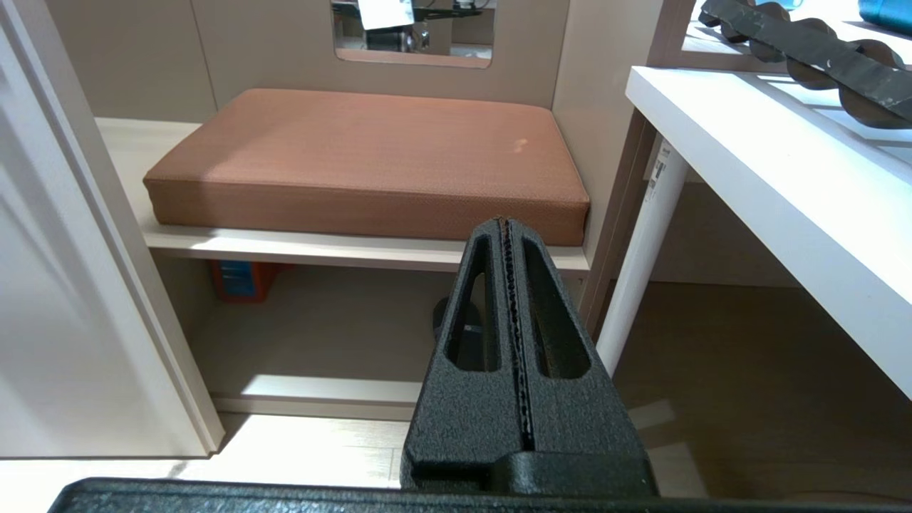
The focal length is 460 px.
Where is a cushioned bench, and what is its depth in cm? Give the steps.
Pixel: (370, 157)
Endpoints: (167, 154), (579, 176)
Apparent size = √((579 - 167)² + (176 - 154)²) = 413 px
Real size ≈ 65.5 cm
Depth = focal length · real size / apparent size = 460 · 65.5 / 413 = 73.0 cm
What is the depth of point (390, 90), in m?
1.034
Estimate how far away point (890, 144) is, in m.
0.363
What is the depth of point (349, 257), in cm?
68.6
